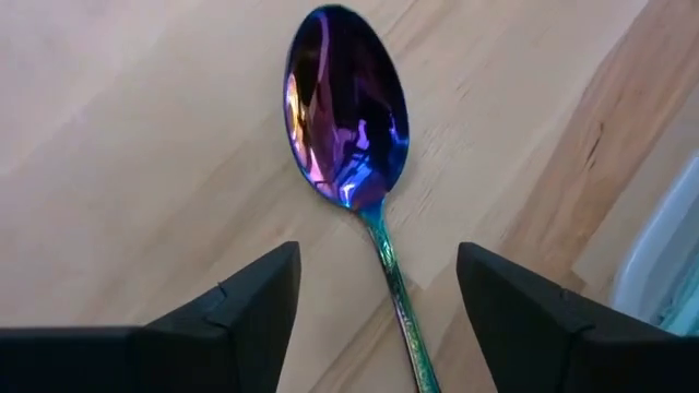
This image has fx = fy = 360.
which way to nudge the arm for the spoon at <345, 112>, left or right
Left
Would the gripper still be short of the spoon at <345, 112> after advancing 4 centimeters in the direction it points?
No
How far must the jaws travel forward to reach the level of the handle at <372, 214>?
0.023 meters
